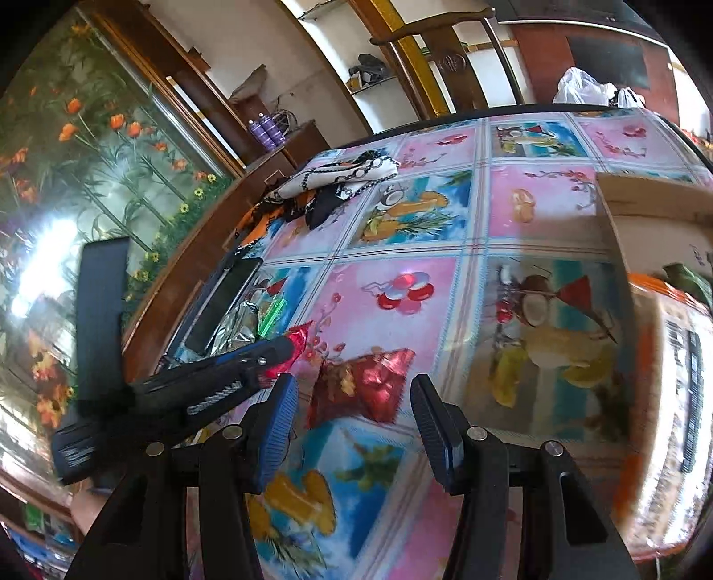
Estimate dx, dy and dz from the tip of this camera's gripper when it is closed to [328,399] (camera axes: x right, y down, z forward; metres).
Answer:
(-0.018, 0.030, 0.061)

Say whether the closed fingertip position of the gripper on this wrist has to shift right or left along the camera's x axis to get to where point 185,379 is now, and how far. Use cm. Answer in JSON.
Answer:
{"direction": "left", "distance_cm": 7.6}

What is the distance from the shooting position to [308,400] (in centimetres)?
19.8

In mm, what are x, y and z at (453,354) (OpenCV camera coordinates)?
(64, 29, 162)

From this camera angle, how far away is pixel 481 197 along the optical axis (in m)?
0.23

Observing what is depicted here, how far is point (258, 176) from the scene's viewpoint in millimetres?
1242

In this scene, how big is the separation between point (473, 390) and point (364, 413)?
0.233 ft

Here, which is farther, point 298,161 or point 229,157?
point 298,161

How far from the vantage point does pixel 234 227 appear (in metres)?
1.19

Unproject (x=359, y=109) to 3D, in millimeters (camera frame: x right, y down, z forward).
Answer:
(37, -985, 1102)

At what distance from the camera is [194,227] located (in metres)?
1.05

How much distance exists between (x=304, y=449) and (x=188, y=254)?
1104 millimetres

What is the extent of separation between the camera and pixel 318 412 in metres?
0.19

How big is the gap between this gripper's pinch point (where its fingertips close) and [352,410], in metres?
0.06

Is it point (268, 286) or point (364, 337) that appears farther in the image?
point (268, 286)

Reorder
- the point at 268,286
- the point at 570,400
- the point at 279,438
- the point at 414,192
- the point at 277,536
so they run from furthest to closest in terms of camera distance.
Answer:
the point at 268,286, the point at 414,192, the point at 277,536, the point at 570,400, the point at 279,438

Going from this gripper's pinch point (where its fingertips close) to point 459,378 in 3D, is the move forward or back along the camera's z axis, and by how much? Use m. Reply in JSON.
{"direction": "forward", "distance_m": 0.022}

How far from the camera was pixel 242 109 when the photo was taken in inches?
45.45

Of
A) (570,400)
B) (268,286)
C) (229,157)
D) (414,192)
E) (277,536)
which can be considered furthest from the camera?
(229,157)

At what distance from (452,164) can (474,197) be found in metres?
0.09

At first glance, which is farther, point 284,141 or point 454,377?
point 284,141

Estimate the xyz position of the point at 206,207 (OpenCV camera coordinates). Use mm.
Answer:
(-685, -472, 1094)

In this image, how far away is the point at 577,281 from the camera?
13.9 centimetres

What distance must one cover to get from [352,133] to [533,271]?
5.357 feet

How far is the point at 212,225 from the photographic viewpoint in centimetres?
109.0

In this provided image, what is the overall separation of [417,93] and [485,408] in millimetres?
1028

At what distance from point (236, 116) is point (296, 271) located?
1.41 metres
